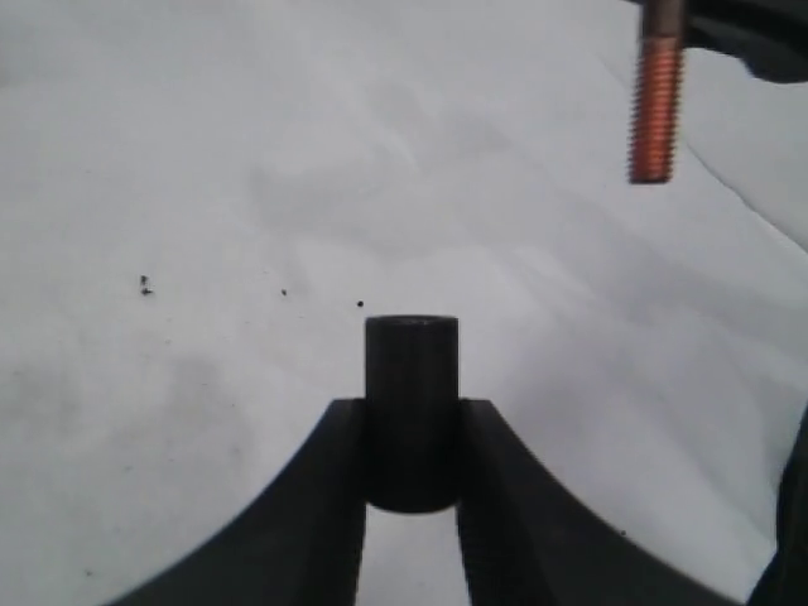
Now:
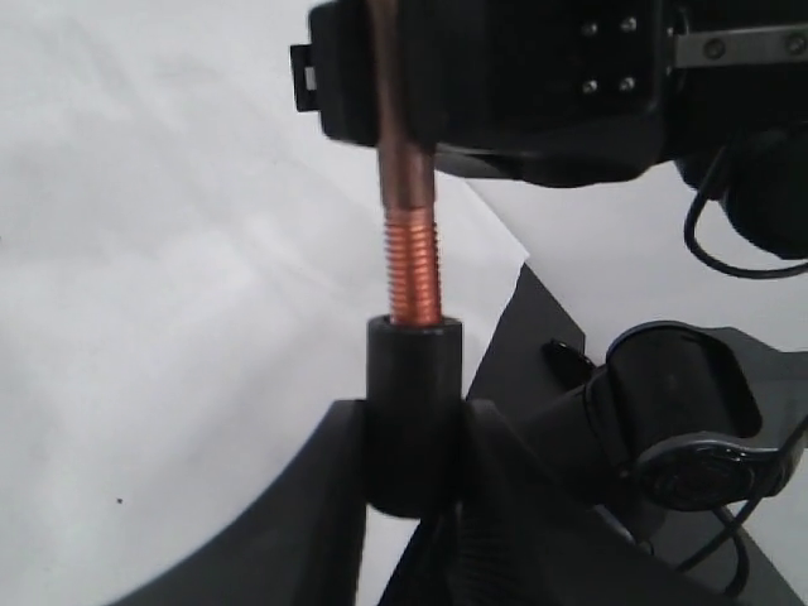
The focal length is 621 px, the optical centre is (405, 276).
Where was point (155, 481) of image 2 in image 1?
hidden
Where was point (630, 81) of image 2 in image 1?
moved
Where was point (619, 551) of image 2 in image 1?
on the gripper
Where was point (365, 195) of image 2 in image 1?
[668, 229]
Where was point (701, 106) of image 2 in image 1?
moved
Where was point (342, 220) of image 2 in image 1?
[647, 257]
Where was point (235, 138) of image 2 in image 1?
[541, 188]
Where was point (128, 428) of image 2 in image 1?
hidden
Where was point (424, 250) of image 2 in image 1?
moved
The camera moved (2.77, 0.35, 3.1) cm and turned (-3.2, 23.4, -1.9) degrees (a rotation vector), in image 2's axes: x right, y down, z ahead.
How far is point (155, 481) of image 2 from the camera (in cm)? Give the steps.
Same point in image 1: hidden, so can't triangulate
Depth by eye ≈ 25.0 cm
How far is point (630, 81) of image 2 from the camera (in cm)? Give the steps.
Same point in image 1: it moved, so can't triangulate
Depth by eye ≈ 11.3 cm
